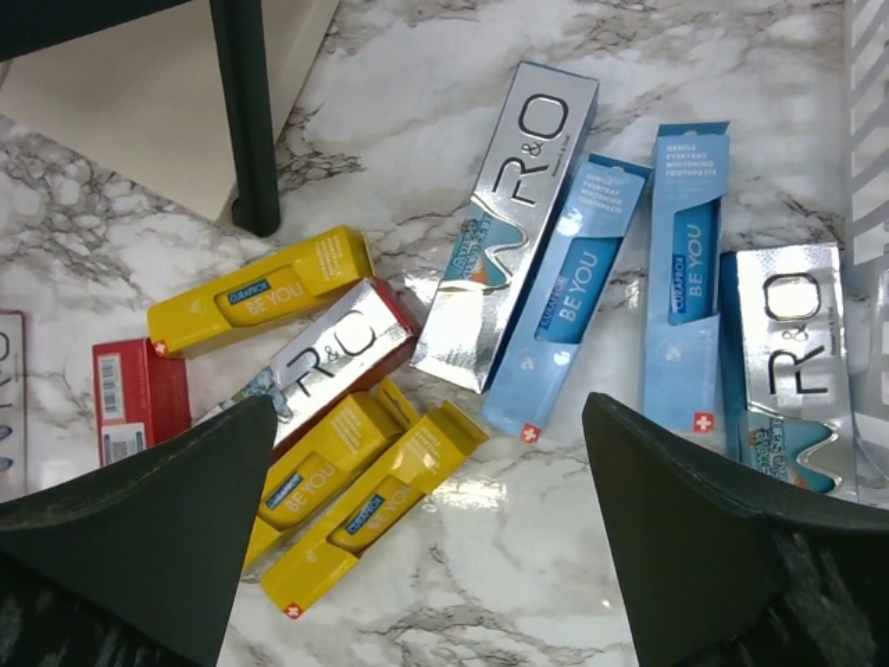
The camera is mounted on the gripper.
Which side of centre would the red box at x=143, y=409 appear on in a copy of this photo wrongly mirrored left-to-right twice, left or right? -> left
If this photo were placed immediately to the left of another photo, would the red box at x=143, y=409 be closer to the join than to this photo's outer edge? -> no
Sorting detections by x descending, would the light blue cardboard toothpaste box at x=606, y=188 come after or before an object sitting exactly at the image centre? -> before
